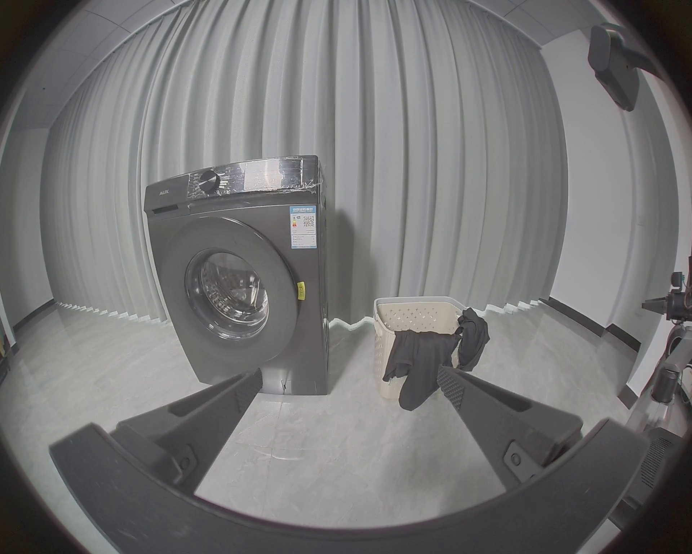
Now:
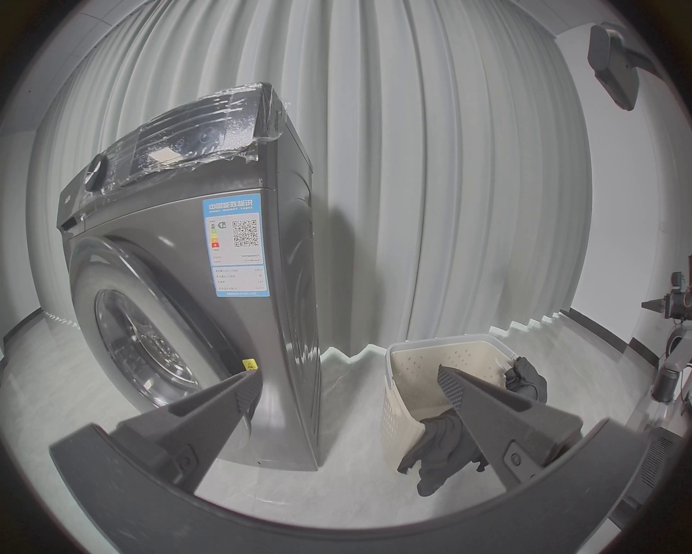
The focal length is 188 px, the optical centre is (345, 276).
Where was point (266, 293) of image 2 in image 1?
[315, 249]
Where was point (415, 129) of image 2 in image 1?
[398, 152]
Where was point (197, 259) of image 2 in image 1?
[283, 231]
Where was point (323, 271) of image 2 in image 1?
[331, 256]
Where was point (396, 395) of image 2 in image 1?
[379, 321]
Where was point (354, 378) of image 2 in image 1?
[354, 339]
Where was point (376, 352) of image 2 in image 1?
[371, 322]
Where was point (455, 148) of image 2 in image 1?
[429, 164]
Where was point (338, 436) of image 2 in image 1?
[342, 375]
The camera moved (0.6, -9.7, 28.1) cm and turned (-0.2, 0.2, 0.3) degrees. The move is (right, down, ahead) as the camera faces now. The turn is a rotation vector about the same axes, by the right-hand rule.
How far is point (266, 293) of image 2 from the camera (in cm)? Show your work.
Match in image 1: (315, 249)
Lens distortion: small
Corrected for the turn = (315, 249) rotated by (0.2, -0.2, -0.3) degrees = (314, 248)
Disparity in x = 314 − 266 = 48 px
Pixels from centre = 314 − 345 = -31 px
Depth = (focal length × move right − pixels from centre × move ahead) / disparity = (188 × 0.6 − (-31) × 28.1) / 48 = (112.8 − (-871.1)) / 48 = 983.9 / 48 = 20.5 cm
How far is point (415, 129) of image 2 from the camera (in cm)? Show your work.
Match in image 1: (398, 152)
Lens distortion: too large to triangulate
Depth ≈ 57.7 cm
